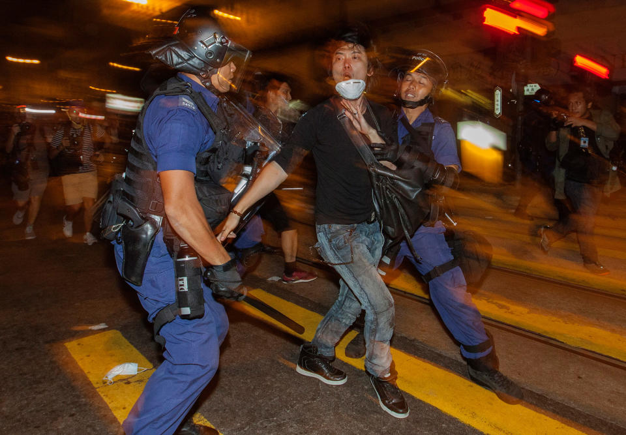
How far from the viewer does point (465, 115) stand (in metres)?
15.5

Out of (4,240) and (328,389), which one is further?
(4,240)

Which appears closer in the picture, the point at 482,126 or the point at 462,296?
the point at 462,296

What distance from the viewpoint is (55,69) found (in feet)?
96.3

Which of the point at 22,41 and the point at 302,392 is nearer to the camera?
the point at 302,392

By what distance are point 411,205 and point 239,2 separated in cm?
1577

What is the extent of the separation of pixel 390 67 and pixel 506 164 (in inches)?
508

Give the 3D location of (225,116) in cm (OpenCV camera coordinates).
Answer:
(-43, -49, 224)

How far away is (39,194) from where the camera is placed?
7344mm

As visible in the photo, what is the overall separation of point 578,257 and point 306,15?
13.0 meters

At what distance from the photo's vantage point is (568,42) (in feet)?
43.2

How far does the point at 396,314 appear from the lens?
14.4 ft

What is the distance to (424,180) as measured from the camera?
2.56m

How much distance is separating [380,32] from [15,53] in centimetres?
2485

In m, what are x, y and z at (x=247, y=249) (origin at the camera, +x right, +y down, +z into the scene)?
(-0.70, 0.34, 4.89)

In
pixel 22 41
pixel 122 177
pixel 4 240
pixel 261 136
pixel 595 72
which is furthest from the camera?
pixel 22 41

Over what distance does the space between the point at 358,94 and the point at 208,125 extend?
2.67 feet

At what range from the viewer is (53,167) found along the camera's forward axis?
6621 millimetres

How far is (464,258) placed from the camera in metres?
3.08

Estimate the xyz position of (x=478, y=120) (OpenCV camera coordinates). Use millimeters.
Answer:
(5480, -3187, 15180)

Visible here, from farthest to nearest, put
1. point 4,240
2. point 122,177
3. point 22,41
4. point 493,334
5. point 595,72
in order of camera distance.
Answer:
1. point 22,41
2. point 595,72
3. point 4,240
4. point 493,334
5. point 122,177

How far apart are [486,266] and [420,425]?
118cm

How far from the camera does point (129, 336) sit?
386 centimetres
